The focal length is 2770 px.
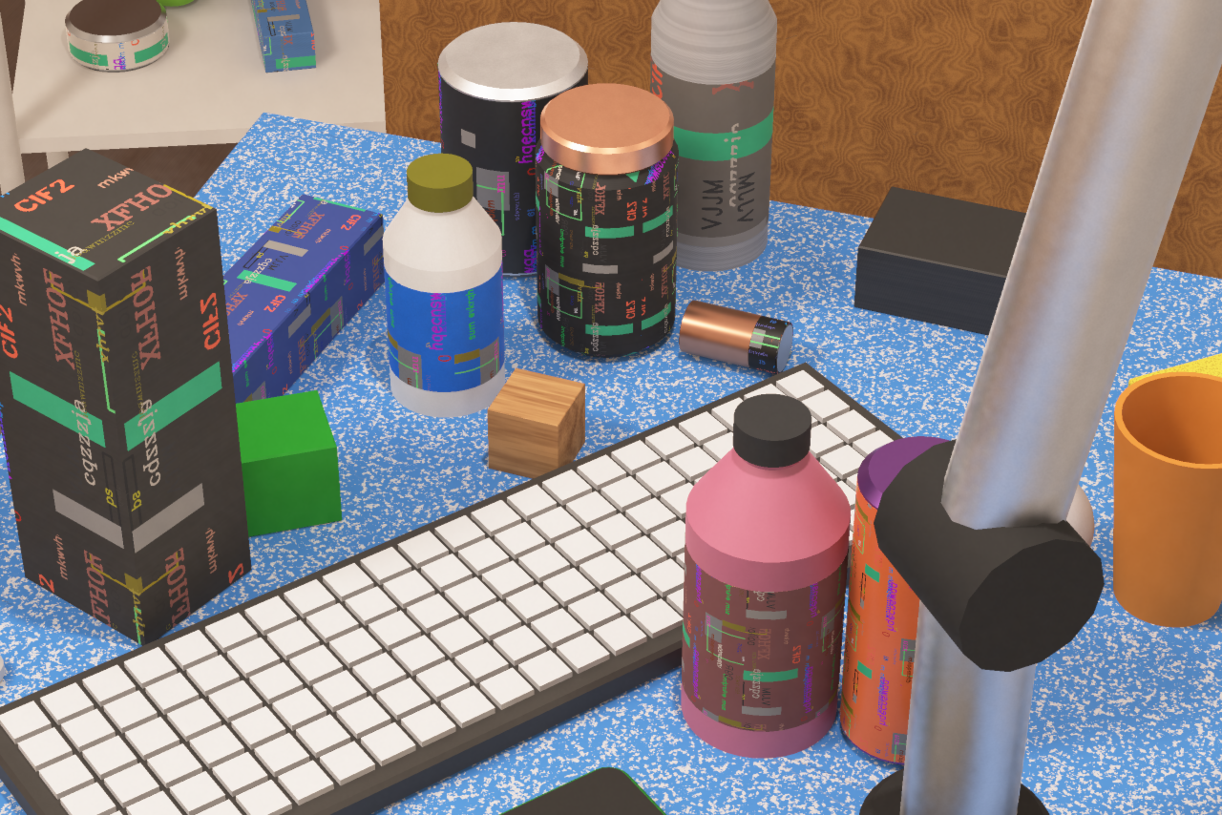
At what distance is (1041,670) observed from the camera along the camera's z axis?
1172 millimetres

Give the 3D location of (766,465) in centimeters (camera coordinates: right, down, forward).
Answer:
(5.9, 2.2, 106.1)

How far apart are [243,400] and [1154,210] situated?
0.54m

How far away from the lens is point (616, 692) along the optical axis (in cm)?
115.5

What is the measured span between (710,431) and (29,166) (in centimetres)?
161.7

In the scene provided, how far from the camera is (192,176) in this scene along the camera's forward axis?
273.4 cm

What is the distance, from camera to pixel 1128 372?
1343 millimetres

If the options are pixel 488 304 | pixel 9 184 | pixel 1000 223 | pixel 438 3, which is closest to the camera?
pixel 488 304

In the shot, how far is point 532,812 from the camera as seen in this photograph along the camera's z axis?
3.586 ft

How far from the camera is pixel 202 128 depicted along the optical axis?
7.405ft

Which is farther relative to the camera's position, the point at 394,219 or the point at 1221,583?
the point at 394,219

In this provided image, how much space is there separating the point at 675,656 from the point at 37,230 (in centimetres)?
31.6

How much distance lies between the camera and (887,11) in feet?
5.26

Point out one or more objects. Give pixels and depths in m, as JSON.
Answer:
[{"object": "bottle", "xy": [444, 293], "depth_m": 1.269}, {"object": "battery", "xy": [736, 337], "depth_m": 1.329}]

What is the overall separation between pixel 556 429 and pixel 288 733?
21.0 centimetres

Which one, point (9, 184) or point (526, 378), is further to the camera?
point (9, 184)

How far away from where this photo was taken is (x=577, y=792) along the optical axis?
1102mm

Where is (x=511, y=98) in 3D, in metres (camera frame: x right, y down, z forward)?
(-0.048, -0.149, 1.339)
